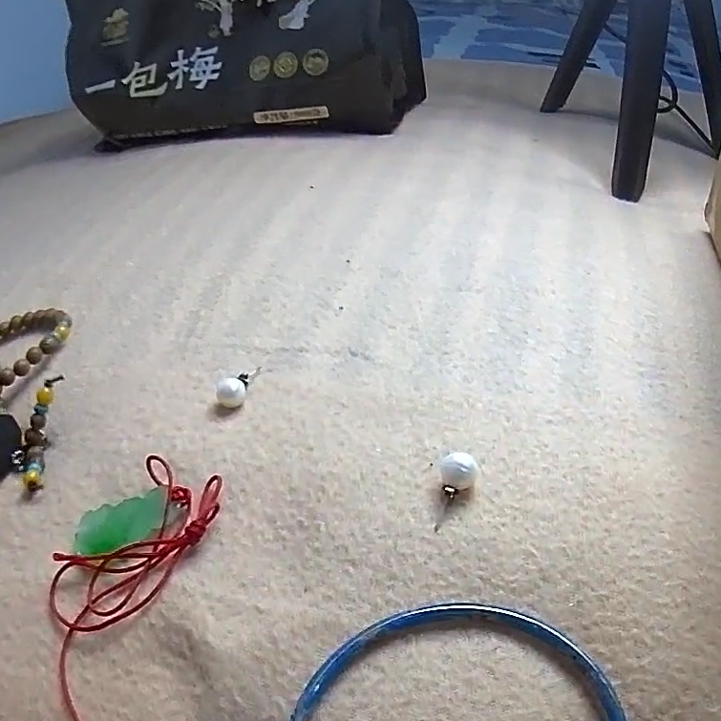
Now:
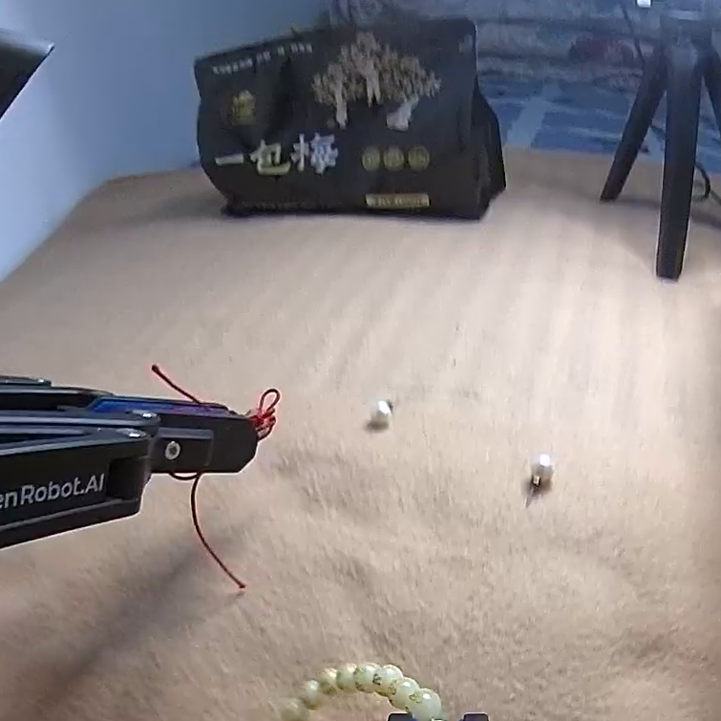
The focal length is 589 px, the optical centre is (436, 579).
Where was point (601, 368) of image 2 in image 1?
[544, 311]
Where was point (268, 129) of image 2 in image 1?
[143, 47]
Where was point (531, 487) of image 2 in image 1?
[442, 499]
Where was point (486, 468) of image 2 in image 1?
[376, 470]
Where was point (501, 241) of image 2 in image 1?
[415, 154]
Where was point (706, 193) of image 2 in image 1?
[671, 105]
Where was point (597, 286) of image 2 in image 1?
[536, 204]
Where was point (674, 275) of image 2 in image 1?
[635, 194]
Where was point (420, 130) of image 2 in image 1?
[318, 29]
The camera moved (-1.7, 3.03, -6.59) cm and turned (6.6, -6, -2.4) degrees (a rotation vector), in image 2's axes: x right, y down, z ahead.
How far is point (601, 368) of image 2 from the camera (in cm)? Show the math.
Match in image 1: (544, 311)
Lens distortion: too large to triangulate
Estimated depth ≈ 24.3 cm
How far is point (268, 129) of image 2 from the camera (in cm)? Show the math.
Match in image 1: (143, 47)
Lens distortion: too large to triangulate
Estimated depth ≈ 33.4 cm
